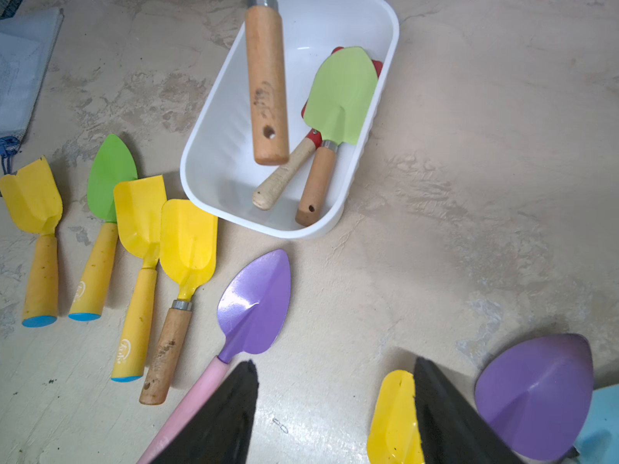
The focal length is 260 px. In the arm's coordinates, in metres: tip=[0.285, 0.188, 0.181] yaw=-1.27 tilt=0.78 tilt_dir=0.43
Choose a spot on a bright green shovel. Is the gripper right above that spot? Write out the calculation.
Bright green shovel: at (112, 169)
Spot straight below the gripper: (356, 341)
Offset right in the image ≈ -0.301 m
Offset up in the image ≈ 0.183 m
Image right, in the arm's axes = (cos(yaw), sin(yaw)) = (cos(-1.27), sin(-1.27)) = (0.296, -0.955)
Image up, in the arm's axes = (-sin(yaw), cos(yaw)) = (0.955, 0.296)
Move = offset right × image right + offset up × image up = -0.301 × (0.296, -0.955) + 0.183 × (0.955, 0.296) = (0.086, 0.342) m
New position = tip + move = (0.285, 0.188) + (0.086, 0.342) = (0.371, 0.530) m
Distance to move = √(0.086² + 0.342²) = 0.353 m
Lined up (within 0.02 m)? 0.353 ≥ 0.02, so no
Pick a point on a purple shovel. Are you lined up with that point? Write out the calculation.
Purple shovel: at (535, 385)
Spot straight below the gripper: (356, 341)
Offset right in the image ≈ 0.151 m
Offset up in the image ≈ -0.030 m
Image right, in the arm's axes = (cos(yaw), sin(yaw)) = (cos(-1.27), sin(-1.27)) = (0.296, -0.955)
Image up, in the arm's axes = (-sin(yaw), cos(yaw)) = (0.955, 0.296)
Move = offset right × image right + offset up × image up = 0.151 × (0.296, -0.955) + (-0.030) × (0.955, 0.296) = (0.016, -0.153) m
New position = tip + move = (0.285, 0.188) + (0.016, -0.153) = (0.301, 0.035) m
Distance to move = √(0.016² + (-0.153)²) = 0.154 m
Lined up (within 0.02 m)? 0.154 ≥ 0.02, so no
